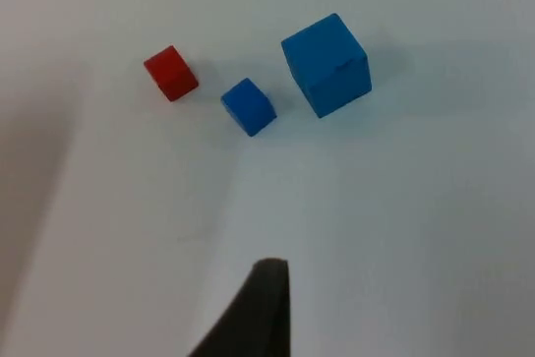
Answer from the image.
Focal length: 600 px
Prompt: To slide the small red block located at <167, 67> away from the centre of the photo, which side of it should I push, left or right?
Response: Right

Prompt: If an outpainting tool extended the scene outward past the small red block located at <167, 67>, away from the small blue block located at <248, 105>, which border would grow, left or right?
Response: Left

